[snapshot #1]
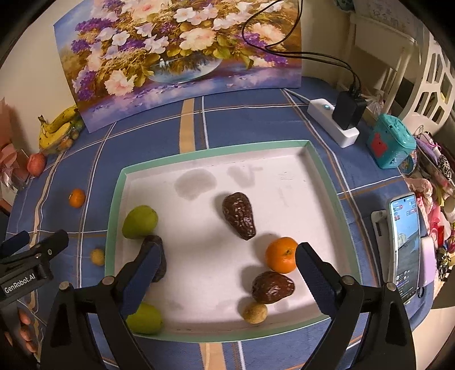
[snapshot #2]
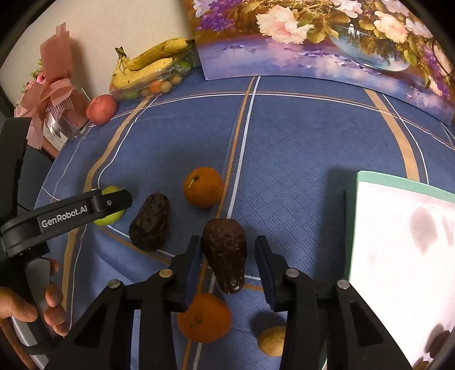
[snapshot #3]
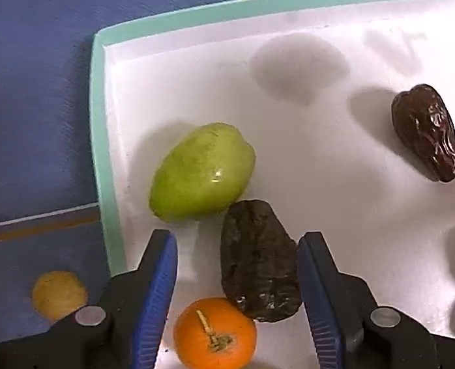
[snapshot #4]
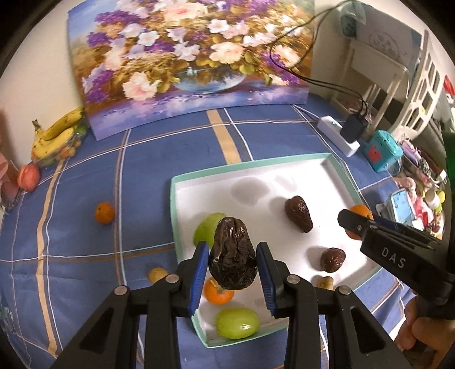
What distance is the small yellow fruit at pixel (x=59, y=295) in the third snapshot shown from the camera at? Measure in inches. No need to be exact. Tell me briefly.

Its depth is about 7 inches.

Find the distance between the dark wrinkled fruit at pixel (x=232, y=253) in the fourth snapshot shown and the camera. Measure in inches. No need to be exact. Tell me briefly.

About 4 inches from the camera.

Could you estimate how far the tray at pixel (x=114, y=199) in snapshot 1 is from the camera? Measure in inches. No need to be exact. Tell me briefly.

8 inches, roughly.

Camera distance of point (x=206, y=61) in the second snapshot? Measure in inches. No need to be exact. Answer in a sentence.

The camera is 10 inches from point (x=206, y=61) in the second snapshot.

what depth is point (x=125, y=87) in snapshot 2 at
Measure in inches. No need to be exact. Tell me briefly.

11 inches.

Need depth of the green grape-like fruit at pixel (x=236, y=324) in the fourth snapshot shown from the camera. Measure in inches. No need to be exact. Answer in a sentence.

The green grape-like fruit at pixel (x=236, y=324) in the fourth snapshot shown sits about 6 inches away.

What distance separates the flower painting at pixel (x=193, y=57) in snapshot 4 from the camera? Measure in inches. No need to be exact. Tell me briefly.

Roughly 11 inches from the viewpoint.

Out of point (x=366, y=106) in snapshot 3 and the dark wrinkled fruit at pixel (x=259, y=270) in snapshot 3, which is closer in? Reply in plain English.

The dark wrinkled fruit at pixel (x=259, y=270) in snapshot 3, by the look of it.

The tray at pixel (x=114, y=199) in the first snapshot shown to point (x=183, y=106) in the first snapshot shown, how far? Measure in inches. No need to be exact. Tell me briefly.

I'd say 10 inches.

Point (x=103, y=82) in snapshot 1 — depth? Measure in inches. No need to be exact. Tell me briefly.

Around 11 inches.

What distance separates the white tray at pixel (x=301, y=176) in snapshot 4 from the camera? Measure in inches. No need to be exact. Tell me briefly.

Depth: 11 inches.

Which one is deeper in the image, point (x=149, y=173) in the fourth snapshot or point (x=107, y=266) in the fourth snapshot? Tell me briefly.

That's point (x=149, y=173) in the fourth snapshot.

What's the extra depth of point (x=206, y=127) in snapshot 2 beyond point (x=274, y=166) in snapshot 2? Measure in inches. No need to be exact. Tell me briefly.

The gap is 2 inches.

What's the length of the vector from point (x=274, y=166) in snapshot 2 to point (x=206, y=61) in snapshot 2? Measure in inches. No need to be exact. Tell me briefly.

10 inches or so.

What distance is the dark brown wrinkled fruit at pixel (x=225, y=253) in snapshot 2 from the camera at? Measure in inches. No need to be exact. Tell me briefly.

Around 4 inches.

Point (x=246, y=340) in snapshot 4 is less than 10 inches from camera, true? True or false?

True

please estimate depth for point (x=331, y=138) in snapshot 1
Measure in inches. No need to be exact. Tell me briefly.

Roughly 11 inches.

